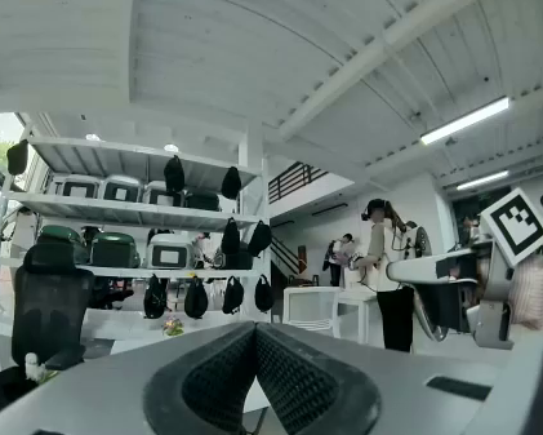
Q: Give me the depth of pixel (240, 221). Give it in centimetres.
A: Its depth is about 149.0 centimetres.
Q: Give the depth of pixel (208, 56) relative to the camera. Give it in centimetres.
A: 149.1 centimetres or so.
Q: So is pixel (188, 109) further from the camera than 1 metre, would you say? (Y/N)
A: Y
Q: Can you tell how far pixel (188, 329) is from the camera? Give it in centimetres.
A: Pixel (188, 329) sits about 109.8 centimetres away.
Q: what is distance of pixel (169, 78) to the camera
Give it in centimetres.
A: It's roughly 162.6 centimetres from the lens.
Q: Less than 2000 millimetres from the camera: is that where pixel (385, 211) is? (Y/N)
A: Y
